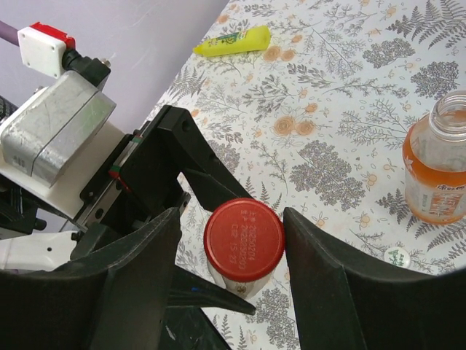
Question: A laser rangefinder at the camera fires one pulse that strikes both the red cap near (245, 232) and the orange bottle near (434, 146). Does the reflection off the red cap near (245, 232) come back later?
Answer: no

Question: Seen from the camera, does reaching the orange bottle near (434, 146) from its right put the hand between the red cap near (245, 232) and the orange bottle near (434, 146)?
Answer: no

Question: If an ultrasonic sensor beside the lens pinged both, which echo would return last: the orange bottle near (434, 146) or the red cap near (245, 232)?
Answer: the orange bottle

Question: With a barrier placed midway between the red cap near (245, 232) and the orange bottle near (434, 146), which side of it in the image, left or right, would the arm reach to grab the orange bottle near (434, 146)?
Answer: right

